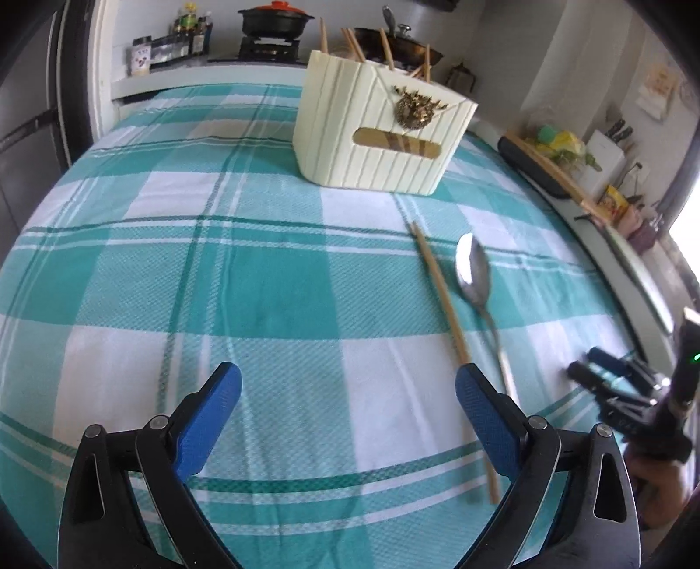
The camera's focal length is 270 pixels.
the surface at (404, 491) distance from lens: 107 mm
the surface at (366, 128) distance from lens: 205 mm
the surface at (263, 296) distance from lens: 158 mm
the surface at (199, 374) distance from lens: 119 mm
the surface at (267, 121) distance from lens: 336 mm
